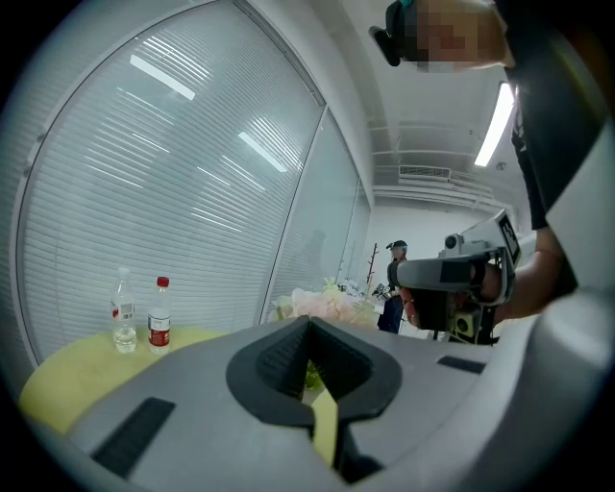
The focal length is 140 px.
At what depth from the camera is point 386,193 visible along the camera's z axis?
250.0 centimetres

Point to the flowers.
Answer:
[327,303]

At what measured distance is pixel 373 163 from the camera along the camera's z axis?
7.870 ft

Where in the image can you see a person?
(394, 288)

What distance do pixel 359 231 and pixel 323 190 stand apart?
133.0cm

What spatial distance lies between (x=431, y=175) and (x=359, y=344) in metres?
2.95

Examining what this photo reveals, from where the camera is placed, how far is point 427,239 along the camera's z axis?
2271 mm

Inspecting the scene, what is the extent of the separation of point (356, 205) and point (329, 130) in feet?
3.46

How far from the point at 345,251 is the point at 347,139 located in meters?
1.31

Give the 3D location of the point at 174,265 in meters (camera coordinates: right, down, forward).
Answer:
(-0.485, 0.074, 0.420)

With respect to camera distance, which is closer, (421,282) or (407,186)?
(421,282)

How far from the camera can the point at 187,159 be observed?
15.27 inches

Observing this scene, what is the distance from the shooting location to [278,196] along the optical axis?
0.79 metres

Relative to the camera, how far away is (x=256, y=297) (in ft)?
2.54

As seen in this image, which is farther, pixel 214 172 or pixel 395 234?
pixel 395 234

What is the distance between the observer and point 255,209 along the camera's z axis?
684 mm

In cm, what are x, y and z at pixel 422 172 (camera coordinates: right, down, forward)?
(193.0, -122.5, 189.6)

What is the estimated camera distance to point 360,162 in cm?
178.8
